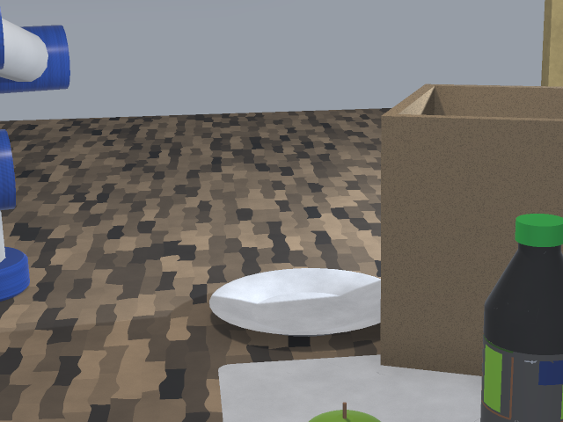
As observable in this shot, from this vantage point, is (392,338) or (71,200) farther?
(71,200)

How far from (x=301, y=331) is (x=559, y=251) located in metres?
0.352

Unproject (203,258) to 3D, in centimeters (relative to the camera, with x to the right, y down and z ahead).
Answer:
(-9.3, 5.7, 117.0)

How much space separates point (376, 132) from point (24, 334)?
1.135 m

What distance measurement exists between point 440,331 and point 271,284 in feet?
0.839

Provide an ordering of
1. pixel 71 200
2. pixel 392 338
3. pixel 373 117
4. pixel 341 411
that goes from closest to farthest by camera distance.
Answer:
pixel 341 411
pixel 392 338
pixel 71 200
pixel 373 117

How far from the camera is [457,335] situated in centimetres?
82.8

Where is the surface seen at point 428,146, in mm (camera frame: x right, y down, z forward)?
(120, -52, 795)

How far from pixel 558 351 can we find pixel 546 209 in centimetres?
21.0

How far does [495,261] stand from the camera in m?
0.801

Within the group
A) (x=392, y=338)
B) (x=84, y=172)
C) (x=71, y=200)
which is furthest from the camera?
(x=84, y=172)

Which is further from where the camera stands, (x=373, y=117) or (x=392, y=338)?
(x=373, y=117)

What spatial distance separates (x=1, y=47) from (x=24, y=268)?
0.242m

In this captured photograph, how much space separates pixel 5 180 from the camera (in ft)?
3.345

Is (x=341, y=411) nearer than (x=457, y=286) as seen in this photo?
Yes

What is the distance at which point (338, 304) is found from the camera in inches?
39.22

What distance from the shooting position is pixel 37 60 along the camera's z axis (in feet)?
4.025

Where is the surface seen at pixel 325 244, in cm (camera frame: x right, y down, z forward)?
(5.4, 4.2, 121.4)

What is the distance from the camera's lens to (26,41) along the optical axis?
1.172m

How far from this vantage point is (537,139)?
30.17 inches

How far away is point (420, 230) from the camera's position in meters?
0.815

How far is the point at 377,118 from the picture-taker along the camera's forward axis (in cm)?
212.1

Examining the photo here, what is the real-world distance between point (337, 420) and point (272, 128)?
4.748 feet
